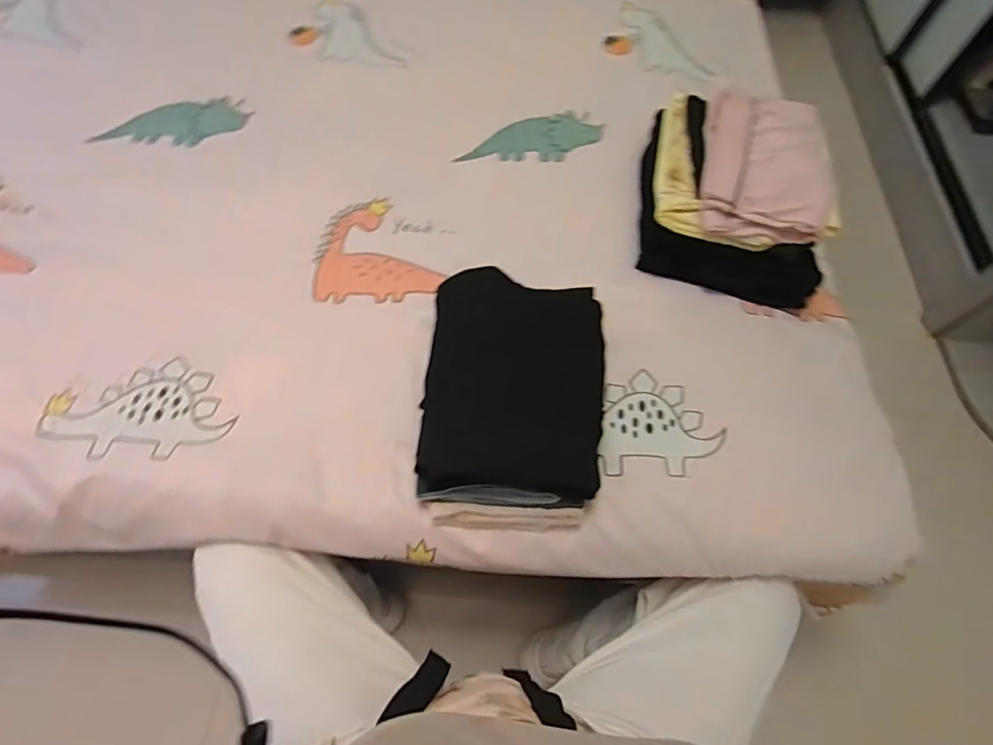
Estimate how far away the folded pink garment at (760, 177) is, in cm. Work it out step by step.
Opposite edges: (775, 99), (776, 244)
Physical size: about 20.5 cm
Size in pixels = sqrt((776 - 775)^2 + (244 - 99)^2) = 145 px
Focal length: about 530 px
Depth = focal length * physical size / size in pixels = 530 * 20.5 / 145 = 74.9 cm
